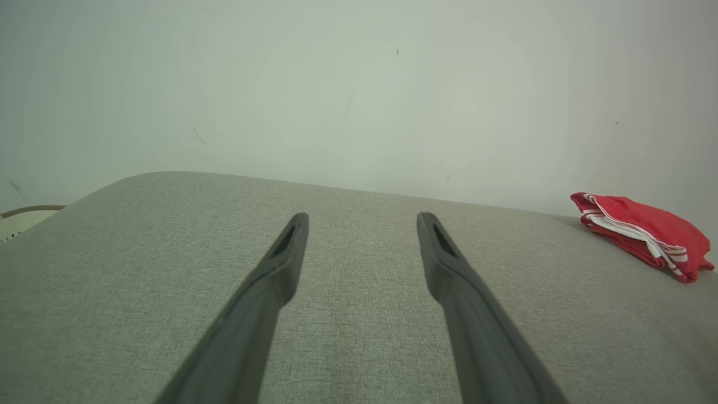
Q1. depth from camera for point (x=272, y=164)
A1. 59.9 cm

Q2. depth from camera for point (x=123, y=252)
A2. 25.1 cm

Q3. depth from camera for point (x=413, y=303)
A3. 23.9 cm

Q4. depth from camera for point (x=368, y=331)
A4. 21.0 cm

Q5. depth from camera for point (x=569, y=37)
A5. 53.4 cm

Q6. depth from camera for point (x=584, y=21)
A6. 52.3 cm

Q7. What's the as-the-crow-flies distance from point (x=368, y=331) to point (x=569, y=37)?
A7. 68.4 cm

